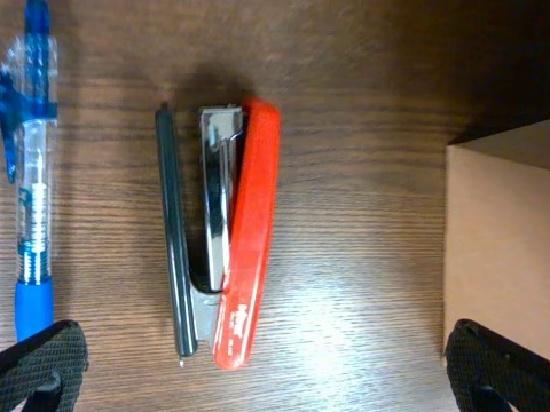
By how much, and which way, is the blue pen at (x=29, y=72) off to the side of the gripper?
7.1 cm to the left
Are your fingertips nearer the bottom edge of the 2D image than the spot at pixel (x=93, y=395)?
no
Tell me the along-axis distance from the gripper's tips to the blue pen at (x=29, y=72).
4.6 cm
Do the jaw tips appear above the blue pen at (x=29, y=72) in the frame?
no
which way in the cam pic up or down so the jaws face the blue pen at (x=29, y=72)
up
